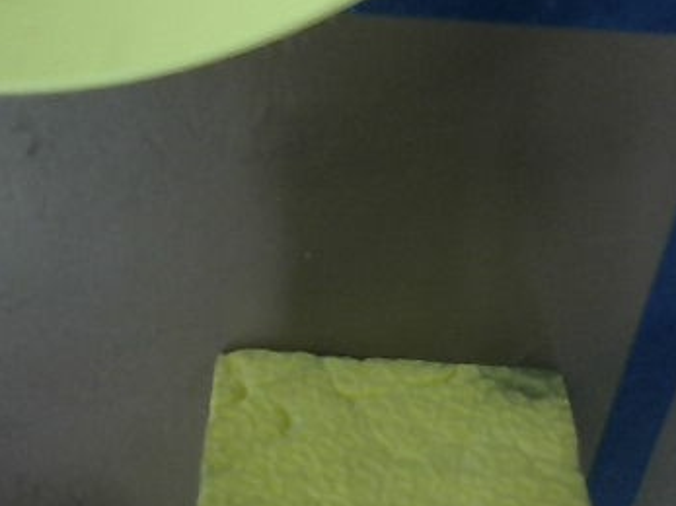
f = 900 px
Which is farther from the spot the photo was taken from, the spot at (252, 362) or the spot at (606, 94)?
Answer: spot at (252, 362)
What distance is the spot at (548, 380) from the camera at in mm?
Answer: 154
Estimate how far from the lens the spot at (620, 201) is. Use mm.
Answer: 138
Distance of the spot at (376, 300) from the lens in mm?
Answer: 150
